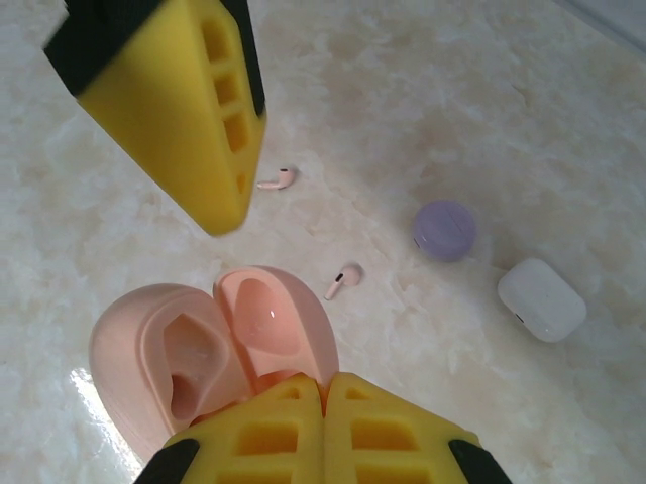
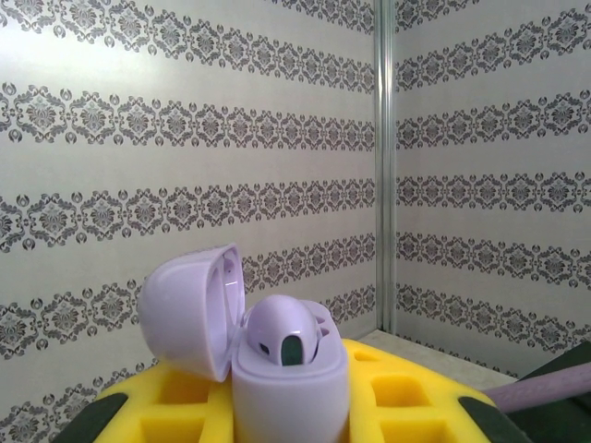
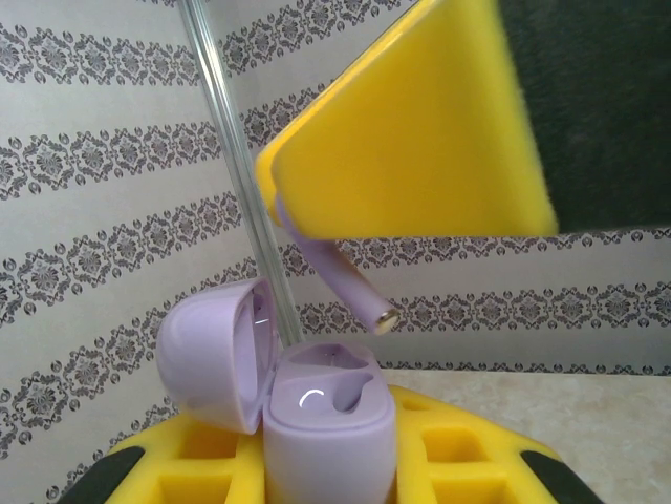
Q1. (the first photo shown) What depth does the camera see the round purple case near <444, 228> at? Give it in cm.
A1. 30.7 cm.

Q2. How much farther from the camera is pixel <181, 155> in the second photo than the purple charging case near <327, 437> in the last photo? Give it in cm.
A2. 52.7 cm.

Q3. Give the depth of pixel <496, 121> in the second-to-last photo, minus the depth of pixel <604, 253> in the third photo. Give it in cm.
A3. 11.1 cm.

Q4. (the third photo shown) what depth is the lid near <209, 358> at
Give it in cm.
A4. 5.6 cm.

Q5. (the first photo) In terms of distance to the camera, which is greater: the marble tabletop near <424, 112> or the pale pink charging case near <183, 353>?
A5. The marble tabletop.

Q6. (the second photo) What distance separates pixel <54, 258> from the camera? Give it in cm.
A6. 47.7 cm.

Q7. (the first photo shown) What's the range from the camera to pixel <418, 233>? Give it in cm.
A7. 31.2 cm.

